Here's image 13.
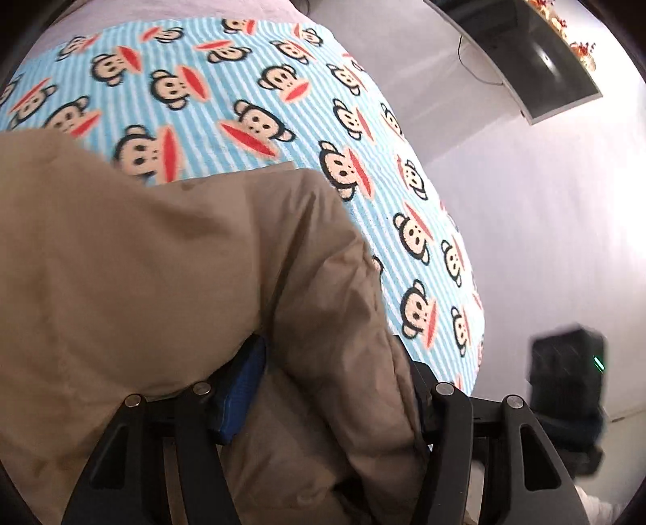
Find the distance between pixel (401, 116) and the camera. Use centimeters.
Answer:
98.4 centimeters
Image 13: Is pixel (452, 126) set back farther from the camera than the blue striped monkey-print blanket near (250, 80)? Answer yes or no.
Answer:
yes
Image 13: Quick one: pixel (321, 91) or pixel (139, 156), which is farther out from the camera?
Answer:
pixel (321, 91)
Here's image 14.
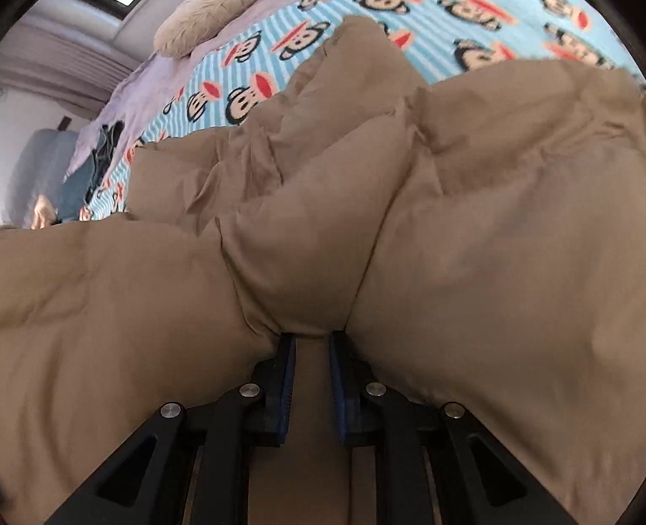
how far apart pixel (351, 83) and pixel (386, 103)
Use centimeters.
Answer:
3.1 centimeters
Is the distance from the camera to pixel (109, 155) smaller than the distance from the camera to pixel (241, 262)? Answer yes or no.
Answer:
no
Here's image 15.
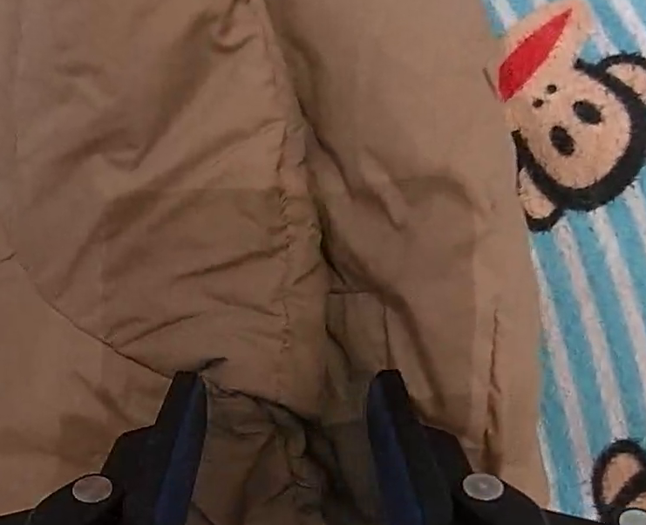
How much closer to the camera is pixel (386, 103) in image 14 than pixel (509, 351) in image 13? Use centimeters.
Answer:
88.6 centimeters
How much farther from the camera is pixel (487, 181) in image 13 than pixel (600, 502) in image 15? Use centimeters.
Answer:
69.8 centimeters
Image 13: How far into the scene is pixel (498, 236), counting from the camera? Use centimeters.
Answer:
91.6 centimeters
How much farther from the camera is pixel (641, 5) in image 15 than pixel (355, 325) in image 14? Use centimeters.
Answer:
4.2 centimeters
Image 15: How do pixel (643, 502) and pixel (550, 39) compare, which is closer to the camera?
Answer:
pixel (643, 502)
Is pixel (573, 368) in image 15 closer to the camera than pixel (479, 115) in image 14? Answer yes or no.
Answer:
no
